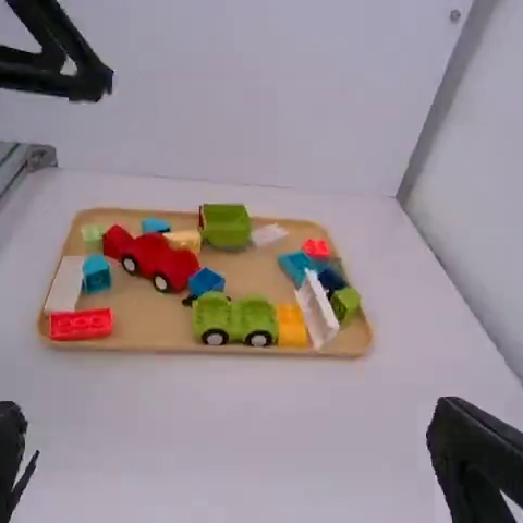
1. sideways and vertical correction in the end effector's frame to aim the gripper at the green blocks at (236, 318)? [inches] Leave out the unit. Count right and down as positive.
0.3, 7.3
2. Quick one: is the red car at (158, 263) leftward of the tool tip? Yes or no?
Yes
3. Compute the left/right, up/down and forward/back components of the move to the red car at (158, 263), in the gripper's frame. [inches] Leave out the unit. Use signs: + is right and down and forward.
-3.4, 5.9, 15.7
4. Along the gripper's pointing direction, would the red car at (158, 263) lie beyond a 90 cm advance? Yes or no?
No
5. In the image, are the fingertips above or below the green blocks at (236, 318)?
Below
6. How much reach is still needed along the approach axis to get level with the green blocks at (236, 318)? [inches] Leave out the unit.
13.0
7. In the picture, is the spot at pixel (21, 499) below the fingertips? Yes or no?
Yes
